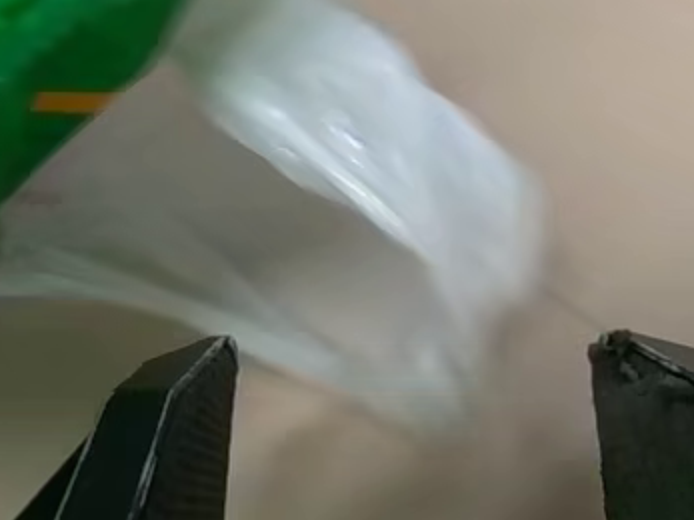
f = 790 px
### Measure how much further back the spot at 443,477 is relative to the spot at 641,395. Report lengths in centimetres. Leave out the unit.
3.3

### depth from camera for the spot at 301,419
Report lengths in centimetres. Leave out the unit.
12.9

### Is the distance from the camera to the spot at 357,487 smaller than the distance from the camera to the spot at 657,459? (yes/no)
No.

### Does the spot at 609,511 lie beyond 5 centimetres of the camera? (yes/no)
Yes.

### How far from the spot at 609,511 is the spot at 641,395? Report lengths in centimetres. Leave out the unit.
1.5

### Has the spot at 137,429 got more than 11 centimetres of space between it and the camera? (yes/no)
No.

